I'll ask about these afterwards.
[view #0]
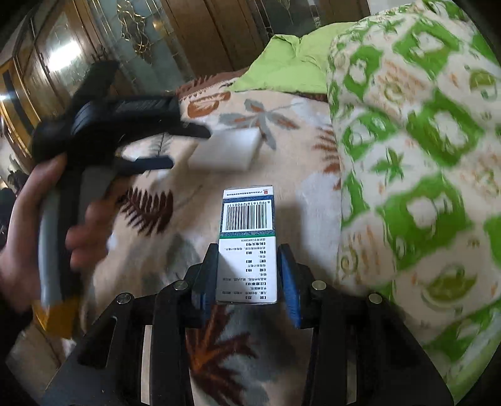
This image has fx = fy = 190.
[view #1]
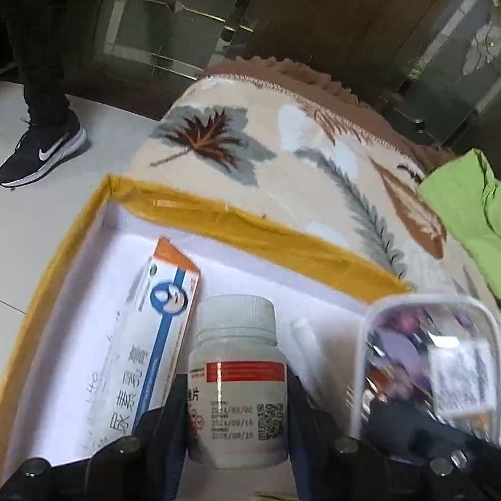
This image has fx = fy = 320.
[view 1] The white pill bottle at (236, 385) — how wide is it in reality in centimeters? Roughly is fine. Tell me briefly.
I'd estimate 3 cm.
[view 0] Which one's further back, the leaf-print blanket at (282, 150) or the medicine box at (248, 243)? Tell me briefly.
The leaf-print blanket is further away.
